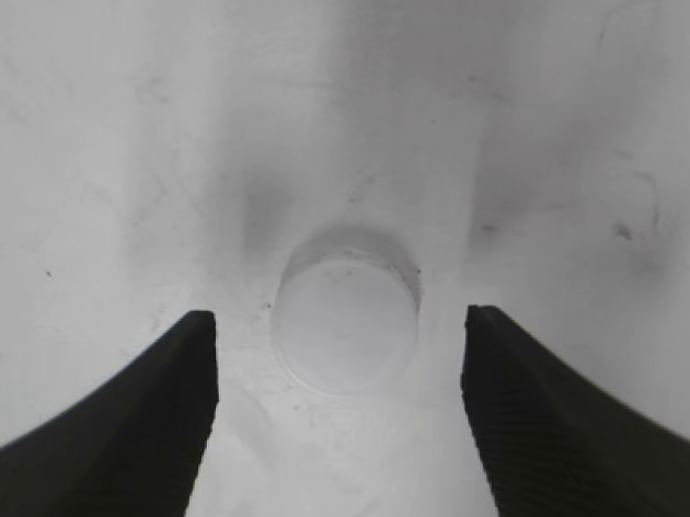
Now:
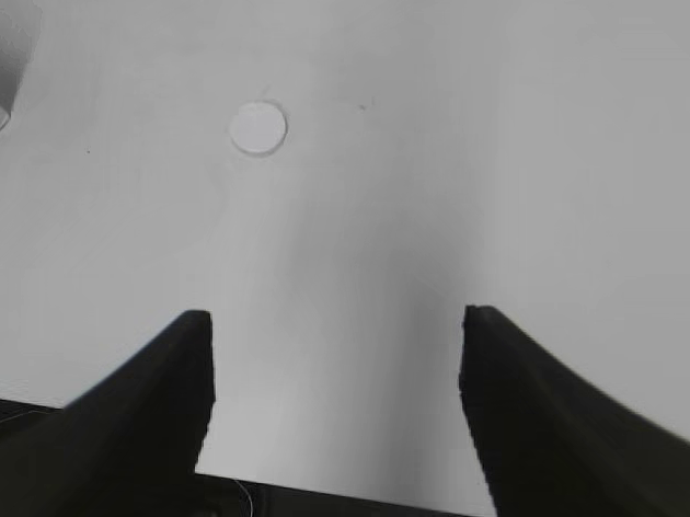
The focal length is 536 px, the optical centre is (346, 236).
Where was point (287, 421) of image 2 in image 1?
out of view
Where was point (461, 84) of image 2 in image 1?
out of view
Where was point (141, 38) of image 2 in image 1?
[12, 77]
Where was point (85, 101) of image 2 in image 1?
out of view
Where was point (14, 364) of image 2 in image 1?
out of view
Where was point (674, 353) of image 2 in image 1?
out of view
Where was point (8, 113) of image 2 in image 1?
out of view
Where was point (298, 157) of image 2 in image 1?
[444, 375]
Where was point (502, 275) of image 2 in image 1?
out of view
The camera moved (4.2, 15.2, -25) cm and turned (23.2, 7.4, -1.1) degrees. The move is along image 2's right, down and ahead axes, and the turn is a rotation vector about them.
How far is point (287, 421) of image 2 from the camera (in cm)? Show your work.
Match in image 1: out of view, so can't triangulate
Depth ≈ 34.5 cm
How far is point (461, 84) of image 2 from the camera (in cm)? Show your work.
Match in image 1: out of view, so can't triangulate
Depth ≈ 39.6 cm
